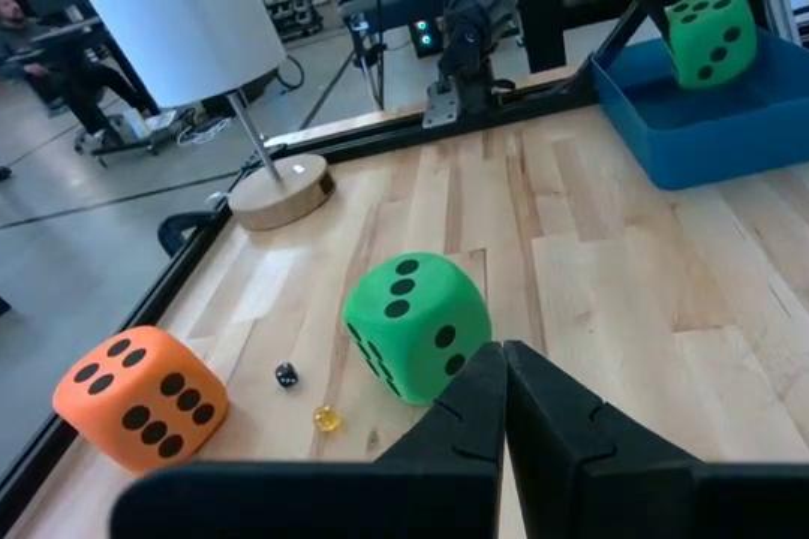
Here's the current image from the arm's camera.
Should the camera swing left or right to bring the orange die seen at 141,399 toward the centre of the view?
left
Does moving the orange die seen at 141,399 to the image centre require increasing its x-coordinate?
yes
